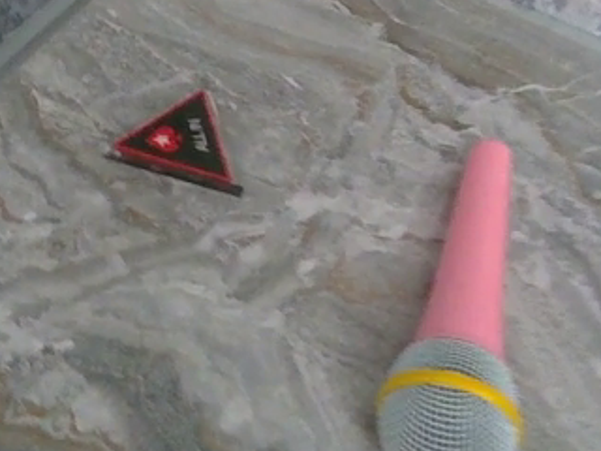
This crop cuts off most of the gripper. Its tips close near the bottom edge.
In this image, the small black-and-red triangular tag at (179, 143) sits on the gripper's left.
